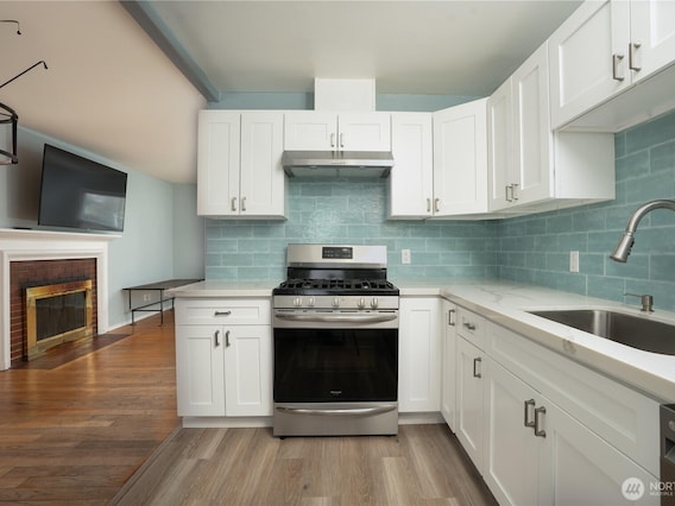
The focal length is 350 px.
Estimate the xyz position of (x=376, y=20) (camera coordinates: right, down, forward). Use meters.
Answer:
(0.23, -1.34, 2.03)

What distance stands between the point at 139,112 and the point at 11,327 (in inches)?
99.6

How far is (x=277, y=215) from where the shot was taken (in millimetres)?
2567

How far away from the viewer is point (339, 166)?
2.36 meters

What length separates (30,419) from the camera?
8.21 feet

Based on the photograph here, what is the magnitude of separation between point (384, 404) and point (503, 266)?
1.41 meters

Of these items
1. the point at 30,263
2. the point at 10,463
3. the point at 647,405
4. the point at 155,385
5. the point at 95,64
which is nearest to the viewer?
the point at 647,405

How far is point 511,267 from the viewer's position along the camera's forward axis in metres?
2.60

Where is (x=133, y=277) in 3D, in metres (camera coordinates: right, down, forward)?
(-3.23, 0.39, 5.76)

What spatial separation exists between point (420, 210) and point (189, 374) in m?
1.88

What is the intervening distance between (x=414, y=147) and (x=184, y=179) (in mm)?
5324

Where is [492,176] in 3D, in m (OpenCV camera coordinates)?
(0.97, -0.48, 2.18)

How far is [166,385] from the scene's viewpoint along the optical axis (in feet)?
10.0

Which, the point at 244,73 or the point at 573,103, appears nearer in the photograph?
the point at 573,103

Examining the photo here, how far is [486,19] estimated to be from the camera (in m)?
2.00

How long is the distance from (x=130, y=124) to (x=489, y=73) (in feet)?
11.6

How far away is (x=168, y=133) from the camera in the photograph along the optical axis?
162 inches

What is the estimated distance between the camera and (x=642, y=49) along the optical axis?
1046 mm

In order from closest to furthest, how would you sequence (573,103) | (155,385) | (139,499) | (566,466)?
(566,466) < (573,103) < (139,499) < (155,385)

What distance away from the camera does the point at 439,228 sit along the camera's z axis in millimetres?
2824

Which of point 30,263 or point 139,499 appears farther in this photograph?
point 30,263

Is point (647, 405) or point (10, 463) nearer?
point (647, 405)

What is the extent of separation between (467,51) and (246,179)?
5.67 ft
